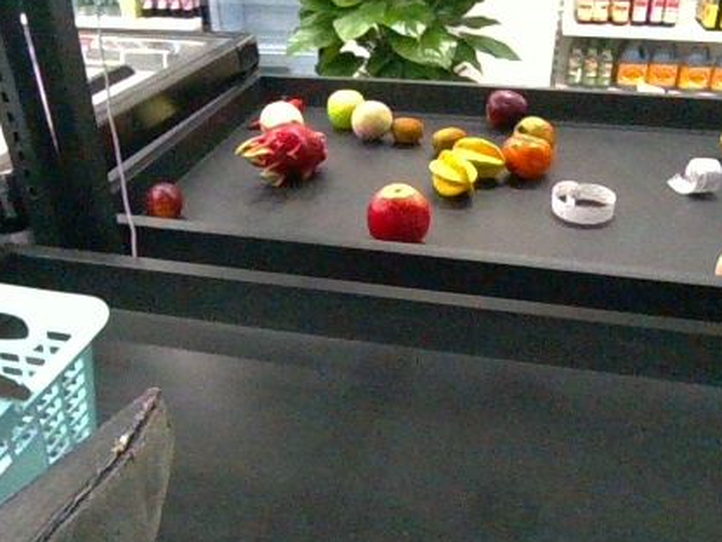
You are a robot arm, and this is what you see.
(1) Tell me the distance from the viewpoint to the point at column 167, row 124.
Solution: 1273 mm
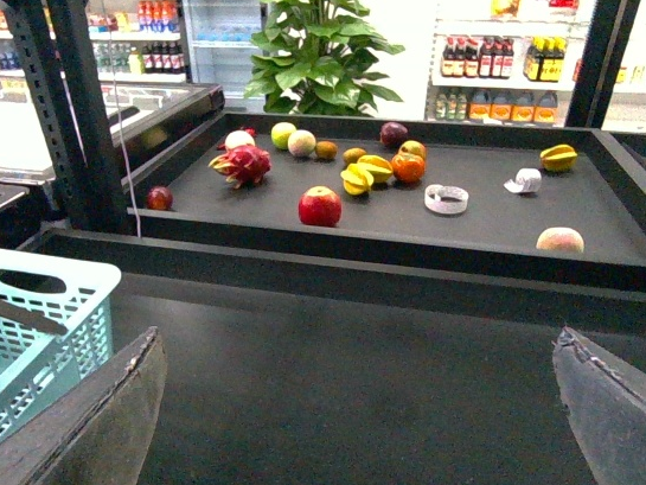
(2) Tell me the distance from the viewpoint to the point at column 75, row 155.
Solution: 825 mm
